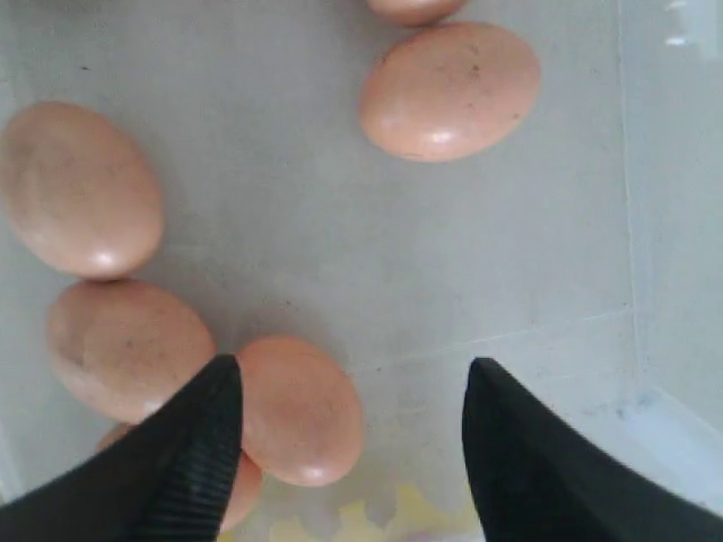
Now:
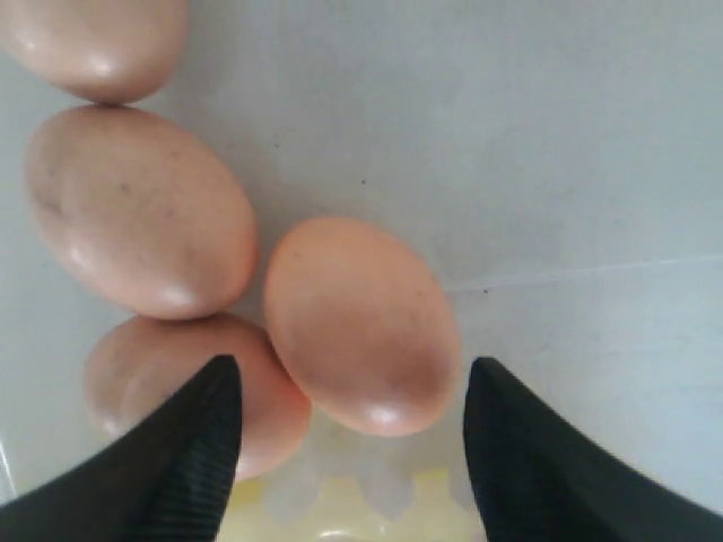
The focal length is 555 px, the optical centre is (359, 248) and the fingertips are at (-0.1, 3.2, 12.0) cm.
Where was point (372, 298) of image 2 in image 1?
[302, 395]
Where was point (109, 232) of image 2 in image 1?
[118, 374]
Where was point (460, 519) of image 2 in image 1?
[376, 535]
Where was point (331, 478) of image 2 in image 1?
[279, 520]
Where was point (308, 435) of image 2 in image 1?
[258, 493]
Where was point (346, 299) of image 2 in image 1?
[284, 397]
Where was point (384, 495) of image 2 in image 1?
[319, 525]
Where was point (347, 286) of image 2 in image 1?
[285, 388]
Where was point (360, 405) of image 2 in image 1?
[297, 468]
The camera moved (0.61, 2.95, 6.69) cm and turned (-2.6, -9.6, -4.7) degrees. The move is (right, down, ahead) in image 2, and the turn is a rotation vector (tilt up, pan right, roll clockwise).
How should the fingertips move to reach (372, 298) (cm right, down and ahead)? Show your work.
Same point in image 1: (302, 395)
Lens distortion: small
Without the rotation = (302, 395) rotated by (2.6, 9.6, 4.7) degrees = (385, 366)
Parallax in y = 366 - 298 = 68 px
Pixels from centre = 366 - 248 = 118 px
Depth = (focal length * move down - pixels from centre * move ahead) / parallax = (555 * 2.95 - 118 * 6.69) / 68 = (1637.25 - 789.42) / 68 = 847.83 / 68 = 12.5 cm
Right of the camera = (x - centre x) * depth / focal length = (372 - 359) * 12.5 / 555 = 0.3 cm
Down from the camera = (y - centre y) * depth / focal length = (298 - 248) * 12.5 / 555 = 1.1 cm
Offset = (right, down, depth) - fingertips = (0.3, 1.1, 12.5) - (-0.1, 3.2, 12.0) = (0.4, -2.1, 0.5) cm
Between the fingers? maybe
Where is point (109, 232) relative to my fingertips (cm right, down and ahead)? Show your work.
Same point in image 1: (118, 374)
Lens distortion: small
Without the rotation = (118, 374) rotated by (2.6, 9.6, 4.7) degrees = (216, 326)
Parallax in x = 216 - 109 = 107 px
Pixels from centre = 216 - 359 = -143 px
Depth = (focal length * move right - pixels from centre * move ahead) / parallax = (555 * 0.61 - (-143) * 6.69) / 107 = (338.55 - (-956.67)) / 107 = 1295.22 / 107 = 12.1 cm
Right of the camera = (x - centre x) * depth / focal length = (109 - 359) * 12.1 / 555 = -5.5 cm
Down from the camera = (y - centre y) * depth / focal length = (232 - 248) * 12.1 / 555 = -0.3 cm
Offset = (right, down, depth) - fingertips = (-5.5, -0.3, 12.1) - (-0.1, 3.2, 12.0) = (-5.4, -3.5, 0.1) cm
Between the fingers? no
